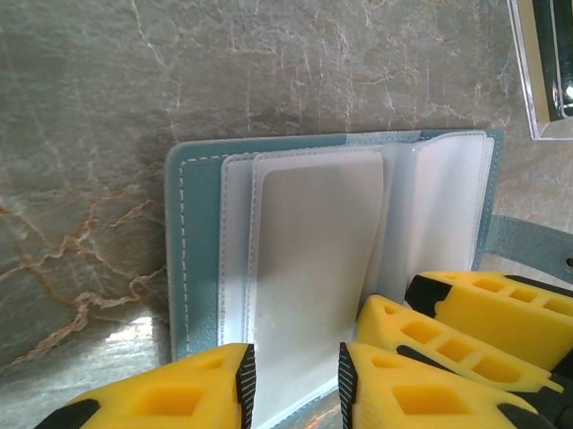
The camera is separated from the point at (491, 40) by 16.3 cm.
As for the point at (503, 19) and the card holder at pixel (193, 265), the farther away is the point at (503, 19).
The vector from the point at (508, 279) to the card holder at pixel (193, 265) has a length of 12.3 cm.
From where the picture was taken, the point at (508, 279) is about 15.0 cm away.
The range from the camera to the point at (199, 27) is 9.1 cm.
From where the picture was taken, the point at (400, 113) is about 14.0 cm away.
